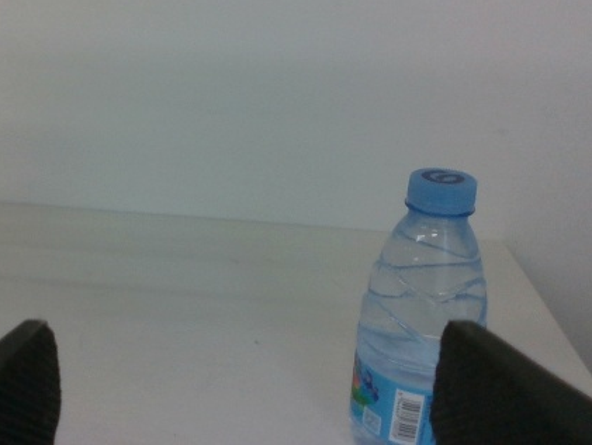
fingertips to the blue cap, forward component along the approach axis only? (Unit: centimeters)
Approx. 18.3 cm
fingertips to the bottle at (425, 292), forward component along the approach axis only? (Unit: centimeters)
Approx. 17.6 cm
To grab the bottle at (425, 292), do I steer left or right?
Right
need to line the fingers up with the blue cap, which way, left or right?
Right
